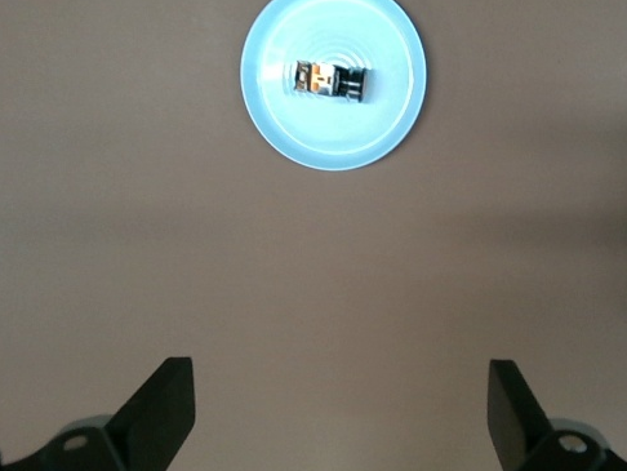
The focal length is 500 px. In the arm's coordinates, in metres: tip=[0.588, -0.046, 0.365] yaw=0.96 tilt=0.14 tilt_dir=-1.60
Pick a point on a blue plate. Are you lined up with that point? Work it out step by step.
Blue plate: at (338, 21)
Where the gripper would land: (405, 198)
Offset right in the picture ≈ -0.062 m
Offset up in the picture ≈ 0.179 m
Picture right, in the arm's axes = (cos(yaw), sin(yaw)) = (cos(0.96), sin(0.96)) = (0.574, 0.819)
Picture up, in the arm's axes = (-sin(yaw), cos(yaw)) = (-0.819, 0.574)
Move = offset right × picture right + offset up × picture up = -0.062 × (0.574, 0.819) + 0.179 × (-0.819, 0.574) = (-0.182, 0.052) m
Goal = tip + move = (0.588, -0.046) + (-0.182, 0.052) = (0.406, 0.006) m
Length of the move = √((-0.182)² + 0.052²) = 0.189 m
Lined up (within 0.02 m)? 0.189 ≥ 0.02, so no
